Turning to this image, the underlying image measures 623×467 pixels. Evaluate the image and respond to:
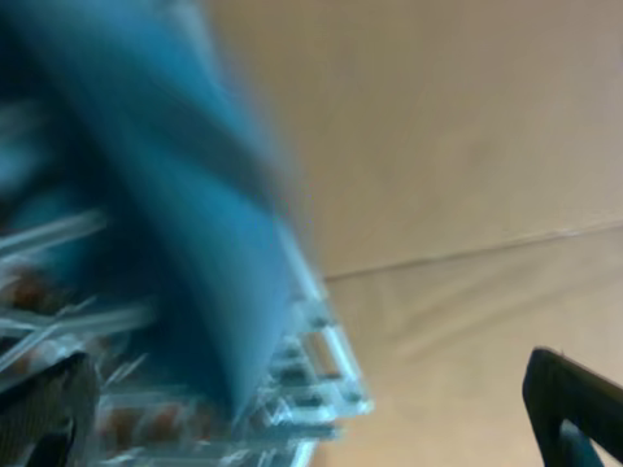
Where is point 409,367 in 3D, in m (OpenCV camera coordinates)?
(0.100, 0.137, 0.428)

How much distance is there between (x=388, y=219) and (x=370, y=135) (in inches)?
2.95

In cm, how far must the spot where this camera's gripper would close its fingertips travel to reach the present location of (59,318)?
18.6

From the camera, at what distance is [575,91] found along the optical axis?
0.287 m

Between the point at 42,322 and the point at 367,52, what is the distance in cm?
27.8

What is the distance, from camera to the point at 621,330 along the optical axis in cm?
34.7

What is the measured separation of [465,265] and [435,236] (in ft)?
0.120

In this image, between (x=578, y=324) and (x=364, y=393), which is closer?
(x=578, y=324)

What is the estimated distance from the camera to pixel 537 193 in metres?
0.322

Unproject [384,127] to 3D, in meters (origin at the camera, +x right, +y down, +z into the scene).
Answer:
(0.059, -0.084, 0.336)

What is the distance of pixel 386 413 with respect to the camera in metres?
0.465

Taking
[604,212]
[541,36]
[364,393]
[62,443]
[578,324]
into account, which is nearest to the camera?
[62,443]

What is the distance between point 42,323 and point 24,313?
0.42 inches

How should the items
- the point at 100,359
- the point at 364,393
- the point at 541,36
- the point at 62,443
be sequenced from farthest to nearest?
the point at 364,393
the point at 541,36
the point at 100,359
the point at 62,443

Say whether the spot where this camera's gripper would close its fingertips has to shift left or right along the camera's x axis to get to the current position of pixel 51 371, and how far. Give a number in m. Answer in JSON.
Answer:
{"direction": "left", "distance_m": 0.049}

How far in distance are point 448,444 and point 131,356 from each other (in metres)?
0.376

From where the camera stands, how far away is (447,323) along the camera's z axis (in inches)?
15.49

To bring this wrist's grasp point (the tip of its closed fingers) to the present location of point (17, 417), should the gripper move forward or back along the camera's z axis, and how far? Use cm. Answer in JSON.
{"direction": "back", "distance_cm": 2.7}

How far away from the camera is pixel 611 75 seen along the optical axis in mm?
277

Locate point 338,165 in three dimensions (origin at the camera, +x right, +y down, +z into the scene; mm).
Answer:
(23, -58, 360)

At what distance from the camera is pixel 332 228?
388 millimetres

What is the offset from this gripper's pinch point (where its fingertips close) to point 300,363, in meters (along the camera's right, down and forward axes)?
(-0.010, 0.092, 0.315)

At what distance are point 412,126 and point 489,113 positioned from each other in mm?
57

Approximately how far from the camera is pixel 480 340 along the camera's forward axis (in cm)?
39.1

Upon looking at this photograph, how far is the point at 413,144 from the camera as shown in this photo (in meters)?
0.335

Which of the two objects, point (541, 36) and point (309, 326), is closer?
point (541, 36)

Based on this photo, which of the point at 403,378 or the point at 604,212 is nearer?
the point at 604,212
